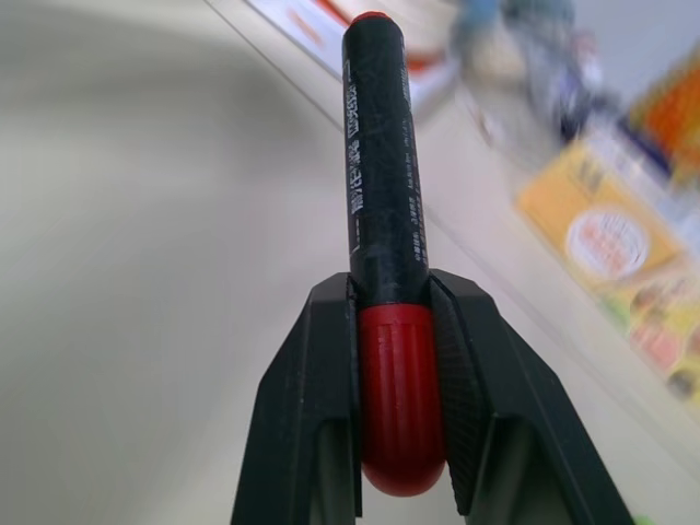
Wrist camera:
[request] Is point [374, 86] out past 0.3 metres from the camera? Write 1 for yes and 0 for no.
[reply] 0
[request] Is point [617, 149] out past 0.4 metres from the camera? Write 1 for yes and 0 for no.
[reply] 0
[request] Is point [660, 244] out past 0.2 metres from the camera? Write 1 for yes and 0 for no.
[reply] 1
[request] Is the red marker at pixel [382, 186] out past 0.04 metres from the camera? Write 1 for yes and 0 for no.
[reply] 1
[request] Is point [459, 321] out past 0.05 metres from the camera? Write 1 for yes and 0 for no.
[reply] 1
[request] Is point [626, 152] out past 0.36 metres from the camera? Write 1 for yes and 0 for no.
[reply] 0
